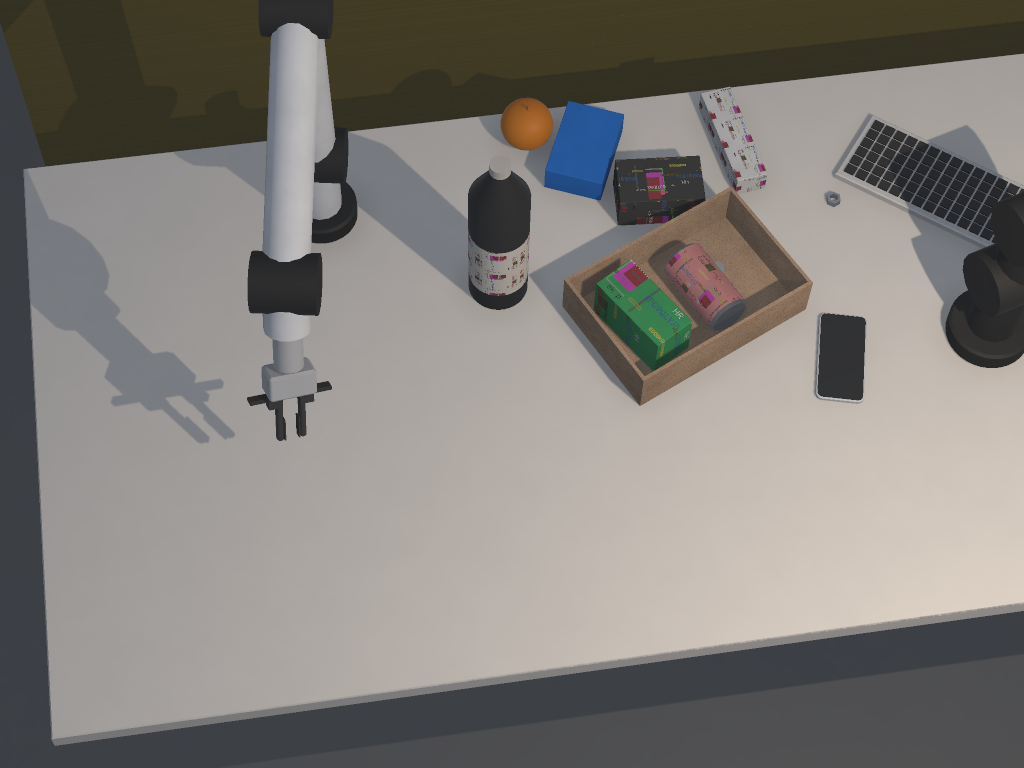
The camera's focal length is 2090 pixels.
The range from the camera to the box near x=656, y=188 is 3.11 m.
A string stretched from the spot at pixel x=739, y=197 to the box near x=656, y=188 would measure 0.12 m.
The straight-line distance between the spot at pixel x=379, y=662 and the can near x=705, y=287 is 0.72 m.
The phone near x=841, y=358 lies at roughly 3.04 m from the camera.
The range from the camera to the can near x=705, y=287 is 3.02 m.
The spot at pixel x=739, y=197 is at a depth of 3.09 m.
